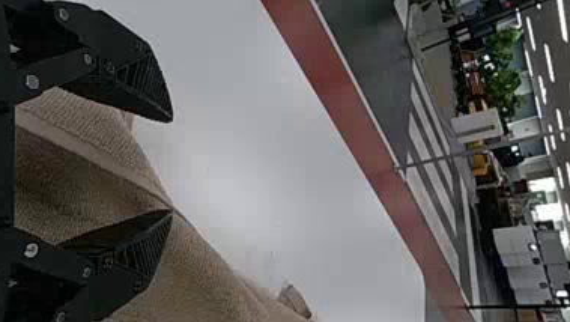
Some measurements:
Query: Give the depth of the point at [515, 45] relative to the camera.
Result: Around 334.8 inches.
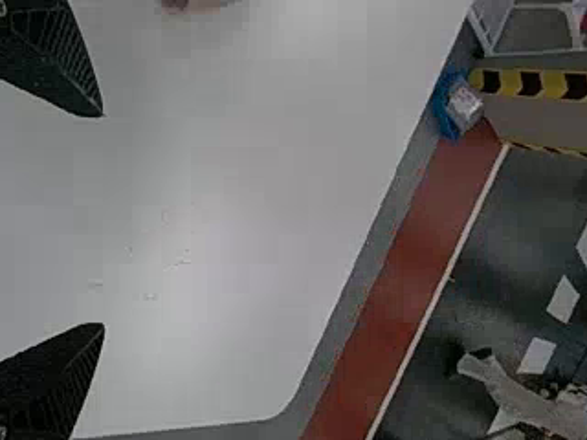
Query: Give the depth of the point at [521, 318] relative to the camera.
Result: Around 193.0 inches.
